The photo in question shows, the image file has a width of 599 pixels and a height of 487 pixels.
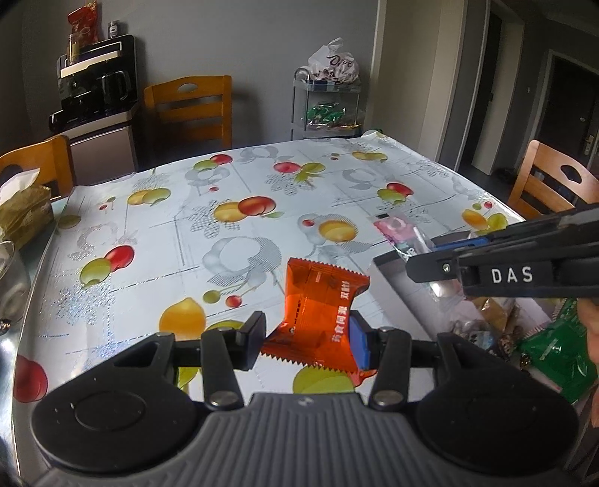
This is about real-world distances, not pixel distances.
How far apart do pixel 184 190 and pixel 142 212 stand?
94 mm

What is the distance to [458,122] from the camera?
2106mm

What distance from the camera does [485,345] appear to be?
227 millimetres

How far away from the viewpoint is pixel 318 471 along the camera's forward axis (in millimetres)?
38

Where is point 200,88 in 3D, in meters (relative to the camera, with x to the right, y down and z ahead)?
(-0.494, -0.771, 1.103)

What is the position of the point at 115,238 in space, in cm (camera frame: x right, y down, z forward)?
(-29.4, -1.9, 36.2)

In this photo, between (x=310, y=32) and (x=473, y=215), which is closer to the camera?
(x=473, y=215)

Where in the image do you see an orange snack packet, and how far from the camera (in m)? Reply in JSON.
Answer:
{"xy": [318, 311], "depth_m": 0.150}

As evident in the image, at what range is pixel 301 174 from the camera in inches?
21.34

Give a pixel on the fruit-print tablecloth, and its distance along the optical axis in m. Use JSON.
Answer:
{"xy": [225, 232], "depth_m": 0.387}

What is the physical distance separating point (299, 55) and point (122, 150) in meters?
1.036

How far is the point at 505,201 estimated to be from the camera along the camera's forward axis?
2.282 meters

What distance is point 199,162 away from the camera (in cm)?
57.5

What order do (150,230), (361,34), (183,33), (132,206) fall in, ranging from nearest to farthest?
(150,230) → (132,206) → (183,33) → (361,34)

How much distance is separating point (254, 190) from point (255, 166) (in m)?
0.106

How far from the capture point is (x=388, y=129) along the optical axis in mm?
2049

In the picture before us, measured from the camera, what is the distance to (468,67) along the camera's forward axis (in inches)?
68.79

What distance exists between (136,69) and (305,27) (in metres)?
0.907

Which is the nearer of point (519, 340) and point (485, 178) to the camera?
point (519, 340)

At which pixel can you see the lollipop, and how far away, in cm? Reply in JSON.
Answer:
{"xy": [399, 230], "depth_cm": 20.8}
